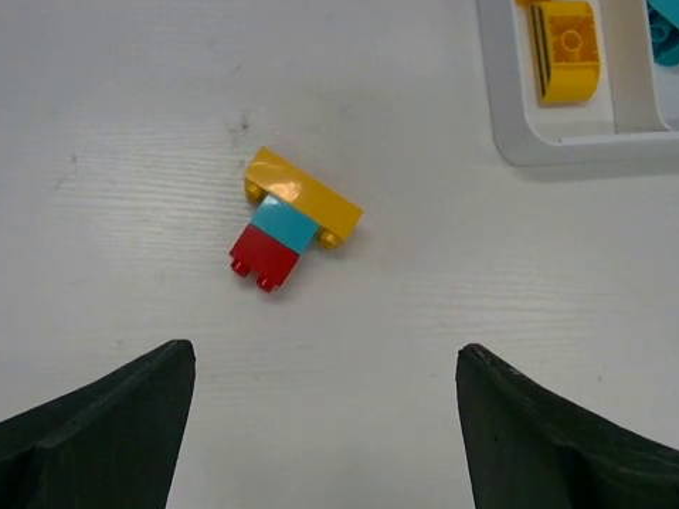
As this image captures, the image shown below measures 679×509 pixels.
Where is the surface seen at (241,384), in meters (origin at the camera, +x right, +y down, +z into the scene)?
(-0.054, 0.072, 0.304)

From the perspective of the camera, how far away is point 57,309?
296 mm

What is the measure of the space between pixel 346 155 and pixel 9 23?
0.657 ft

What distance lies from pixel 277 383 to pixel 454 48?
0.229m

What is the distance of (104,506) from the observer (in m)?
0.093

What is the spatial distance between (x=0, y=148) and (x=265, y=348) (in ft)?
0.592

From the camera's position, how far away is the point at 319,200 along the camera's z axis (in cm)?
29.1

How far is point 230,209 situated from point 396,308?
0.111 m

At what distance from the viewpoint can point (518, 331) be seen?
1.084ft

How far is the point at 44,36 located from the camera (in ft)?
1.032

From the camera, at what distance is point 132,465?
0.106 m

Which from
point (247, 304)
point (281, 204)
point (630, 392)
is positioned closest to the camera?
point (281, 204)

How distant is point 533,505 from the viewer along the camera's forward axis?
8.6cm

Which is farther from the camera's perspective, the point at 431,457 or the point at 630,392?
the point at 630,392

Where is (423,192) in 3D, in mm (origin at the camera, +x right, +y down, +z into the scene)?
(50, -37, 334)

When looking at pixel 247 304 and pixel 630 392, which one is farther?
pixel 630 392

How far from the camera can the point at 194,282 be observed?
1.010 feet

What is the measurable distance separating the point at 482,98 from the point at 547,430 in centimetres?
29.5

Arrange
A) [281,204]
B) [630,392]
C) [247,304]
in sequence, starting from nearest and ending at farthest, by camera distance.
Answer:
[281,204] → [247,304] → [630,392]

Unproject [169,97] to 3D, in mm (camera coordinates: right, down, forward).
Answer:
(-97, -89, 320)

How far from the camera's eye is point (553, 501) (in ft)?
0.255

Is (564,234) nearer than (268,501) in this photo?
No

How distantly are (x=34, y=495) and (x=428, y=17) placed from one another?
34.2cm
